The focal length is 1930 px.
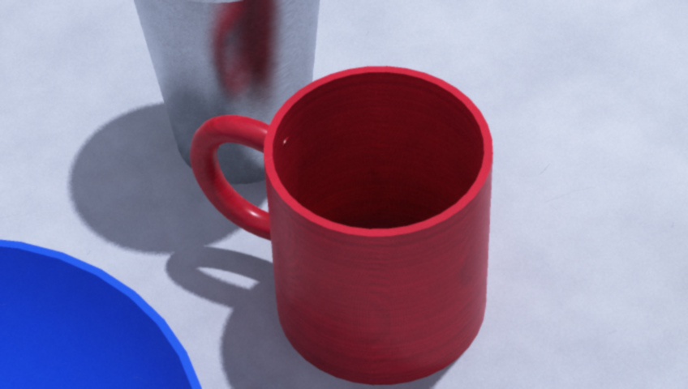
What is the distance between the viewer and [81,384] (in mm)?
673

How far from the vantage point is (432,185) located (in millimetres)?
718

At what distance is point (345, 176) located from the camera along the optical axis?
2.360ft

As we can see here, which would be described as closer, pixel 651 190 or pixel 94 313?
pixel 94 313

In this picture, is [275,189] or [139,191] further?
[139,191]

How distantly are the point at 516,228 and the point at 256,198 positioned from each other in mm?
102

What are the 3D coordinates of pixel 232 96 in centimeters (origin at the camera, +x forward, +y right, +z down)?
(71.4, -4.1, -3.6)

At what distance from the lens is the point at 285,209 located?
64.6 centimetres

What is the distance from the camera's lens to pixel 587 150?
76.7 cm

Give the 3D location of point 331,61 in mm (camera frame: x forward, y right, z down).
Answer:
(803, -5, -55)

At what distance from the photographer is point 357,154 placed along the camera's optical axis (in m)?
0.712

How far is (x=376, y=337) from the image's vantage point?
0.674 m

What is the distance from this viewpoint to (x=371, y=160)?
71.6cm

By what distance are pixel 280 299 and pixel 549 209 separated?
0.387 feet

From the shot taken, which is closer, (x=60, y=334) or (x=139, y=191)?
(x=60, y=334)

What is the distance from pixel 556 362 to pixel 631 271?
0.170 ft

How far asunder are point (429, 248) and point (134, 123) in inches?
7.36
